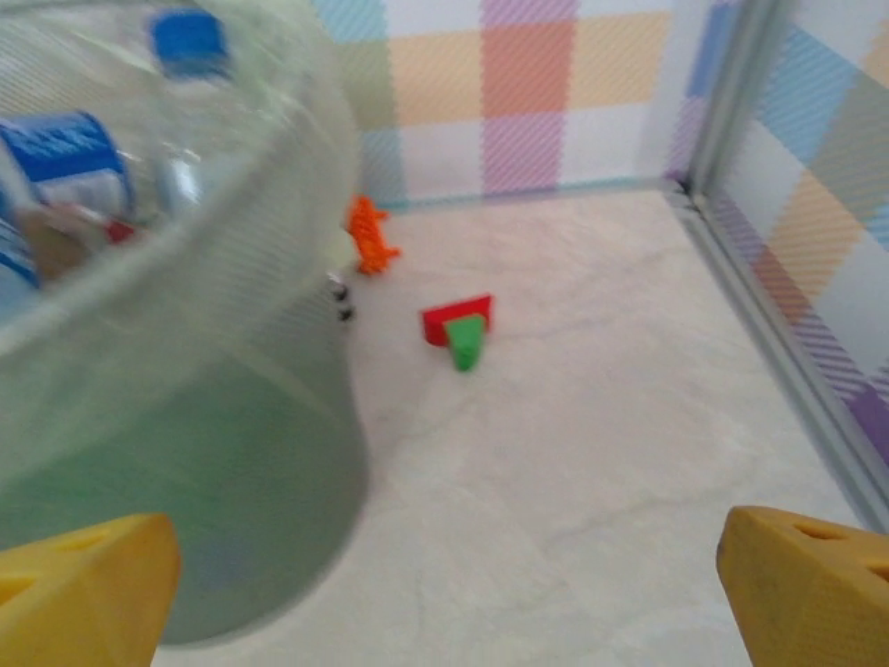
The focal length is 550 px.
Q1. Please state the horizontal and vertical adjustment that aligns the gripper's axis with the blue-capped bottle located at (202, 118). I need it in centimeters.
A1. 11.2 left, then 5.2 up

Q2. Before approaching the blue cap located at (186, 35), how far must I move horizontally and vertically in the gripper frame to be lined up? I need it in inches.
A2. 4.5 left, then 3.4 up

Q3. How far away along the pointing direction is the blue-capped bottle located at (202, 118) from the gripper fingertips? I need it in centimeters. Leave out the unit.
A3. 20.2

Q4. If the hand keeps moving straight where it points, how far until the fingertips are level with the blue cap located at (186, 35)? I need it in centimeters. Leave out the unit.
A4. 20.6

